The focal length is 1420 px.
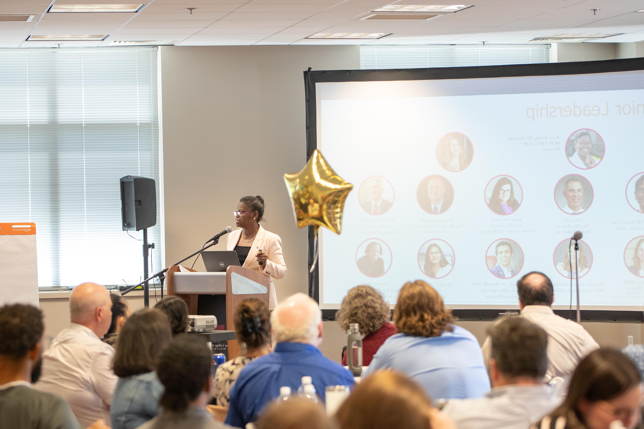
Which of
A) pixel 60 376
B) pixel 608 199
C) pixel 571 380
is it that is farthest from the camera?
pixel 608 199

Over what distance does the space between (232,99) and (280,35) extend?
1.38m

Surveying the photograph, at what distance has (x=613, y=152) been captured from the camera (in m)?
12.7

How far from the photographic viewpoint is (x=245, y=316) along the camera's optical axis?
6178mm

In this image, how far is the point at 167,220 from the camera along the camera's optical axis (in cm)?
1502

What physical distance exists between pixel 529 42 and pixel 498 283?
383 cm

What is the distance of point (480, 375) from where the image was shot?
5.93m

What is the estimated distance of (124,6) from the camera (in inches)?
447

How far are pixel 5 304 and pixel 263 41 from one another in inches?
396

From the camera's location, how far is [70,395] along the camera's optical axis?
628 centimetres

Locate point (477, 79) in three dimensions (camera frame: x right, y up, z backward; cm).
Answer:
(145, 126, -1323)

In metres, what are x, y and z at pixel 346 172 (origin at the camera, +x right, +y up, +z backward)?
(0.23, 0.40, -13.49)

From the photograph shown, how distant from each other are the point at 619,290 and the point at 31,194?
622 cm

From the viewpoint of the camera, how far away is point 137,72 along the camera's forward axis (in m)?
15.3

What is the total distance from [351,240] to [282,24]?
6.95 ft

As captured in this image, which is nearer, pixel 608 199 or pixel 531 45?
pixel 608 199

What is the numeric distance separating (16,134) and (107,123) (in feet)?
3.19

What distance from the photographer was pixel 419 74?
13.4 meters

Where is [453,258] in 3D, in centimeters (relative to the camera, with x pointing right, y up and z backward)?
(123, -41, -1324)

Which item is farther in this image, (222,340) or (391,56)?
(391,56)

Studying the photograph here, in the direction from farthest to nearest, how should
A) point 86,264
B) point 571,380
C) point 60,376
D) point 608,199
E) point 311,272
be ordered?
1. point 86,264
2. point 608,199
3. point 311,272
4. point 60,376
5. point 571,380

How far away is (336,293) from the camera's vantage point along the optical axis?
13409 mm

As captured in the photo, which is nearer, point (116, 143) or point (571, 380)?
point (571, 380)
